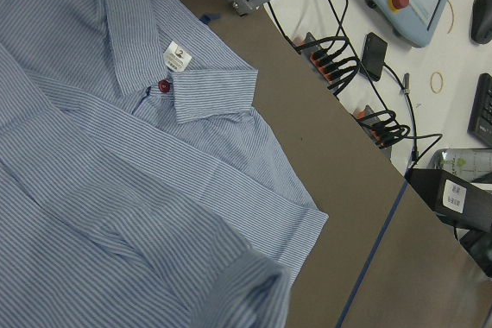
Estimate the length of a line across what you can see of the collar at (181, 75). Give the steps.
Actual span ≈ 15.0 cm
Opposite edges: (107, 6), (224, 114)
Apparent span = √((224 - 107)² + (114 - 6)²) = 159 px
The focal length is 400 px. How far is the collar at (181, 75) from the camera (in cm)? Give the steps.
Depth = focal length · actual span / apparent span = 400 · 15.0 / 159 = 37.7 cm
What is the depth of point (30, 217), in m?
0.305
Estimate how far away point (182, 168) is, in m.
0.411
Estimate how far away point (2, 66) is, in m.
0.318
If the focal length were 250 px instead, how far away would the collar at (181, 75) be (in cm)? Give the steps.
Depth = focal length · actual span / apparent span = 250 · 15.0 / 159 = 23.6 cm
